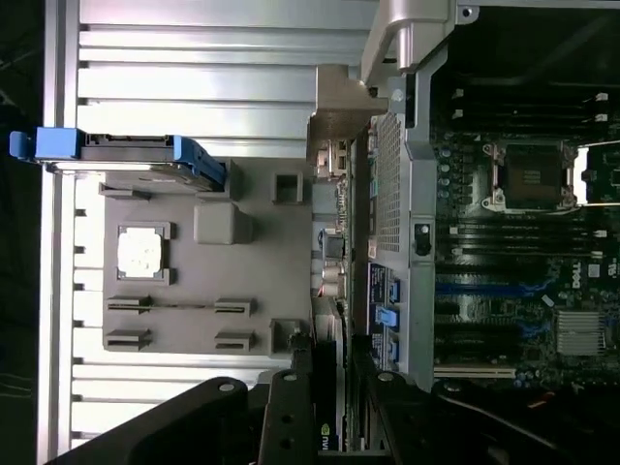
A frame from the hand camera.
Could you figure out which of the surface at (216, 408) and the surface at (488, 309) is farther away? Format: JSON Answer: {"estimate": "surface at (488, 309)"}
Could you figure out which of the surface at (480, 345) and the surface at (511, 31) is farther away? Format: JSON Answer: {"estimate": "surface at (480, 345)"}
Is it more than 55 centimeters from the camera to the surface at (128, 35)? Format: JSON Answer: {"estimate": false}
Where along the depth axis is the surface at (365, 138), counting from the camera? Measure in centimeters. Format: JSON Answer: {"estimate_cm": 39}
Work out how far the surface at (496, 224) is from the camera's viewpoint. Measure in centimeters. Format: JSON Answer: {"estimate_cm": 39}
Give the 3D distance separating the surface at (365, 138) and the surface at (488, 309). Measure in centimeters. Format: JSON Answer: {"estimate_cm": 22}
